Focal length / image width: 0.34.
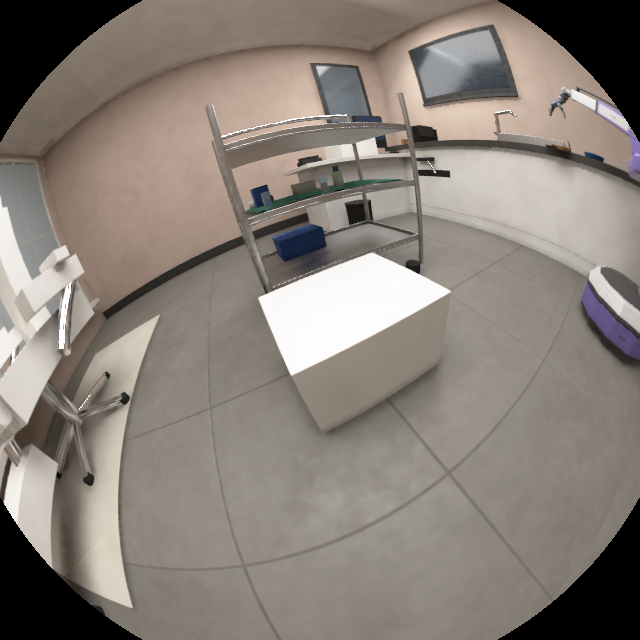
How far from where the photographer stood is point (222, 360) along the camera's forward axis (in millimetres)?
970

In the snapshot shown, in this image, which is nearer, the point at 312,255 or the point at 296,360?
the point at 296,360

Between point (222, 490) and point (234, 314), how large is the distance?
100.3cm

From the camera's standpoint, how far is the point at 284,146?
0.78 meters

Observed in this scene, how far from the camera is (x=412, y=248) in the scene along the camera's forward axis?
1491 mm

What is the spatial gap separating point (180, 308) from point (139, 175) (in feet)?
6.68

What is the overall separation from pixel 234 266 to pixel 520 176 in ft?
9.07

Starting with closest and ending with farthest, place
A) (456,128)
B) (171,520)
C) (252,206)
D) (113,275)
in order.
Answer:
(171,520) < (252,206) < (456,128) < (113,275)

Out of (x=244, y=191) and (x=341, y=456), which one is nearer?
(x=341, y=456)

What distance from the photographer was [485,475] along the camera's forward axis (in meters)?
0.36

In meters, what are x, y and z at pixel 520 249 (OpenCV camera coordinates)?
(1.625, -0.571, 1.195)

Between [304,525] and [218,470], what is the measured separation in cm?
32.8

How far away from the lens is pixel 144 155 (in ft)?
5.13

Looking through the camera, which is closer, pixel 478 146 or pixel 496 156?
pixel 496 156

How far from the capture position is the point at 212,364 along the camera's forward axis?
3.157 ft

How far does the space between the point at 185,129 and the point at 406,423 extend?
346.6 cm

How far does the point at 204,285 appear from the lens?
1880mm

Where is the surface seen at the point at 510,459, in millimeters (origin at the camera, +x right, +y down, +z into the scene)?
(526, 385, 356)

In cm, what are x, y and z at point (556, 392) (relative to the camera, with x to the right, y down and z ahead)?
(82.7, 25.3, 41.6)

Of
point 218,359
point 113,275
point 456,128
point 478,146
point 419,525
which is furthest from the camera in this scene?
point 113,275

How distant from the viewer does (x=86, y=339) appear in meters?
1.70

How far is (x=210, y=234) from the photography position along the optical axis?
252.2cm

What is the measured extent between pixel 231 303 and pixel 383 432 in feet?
4.08
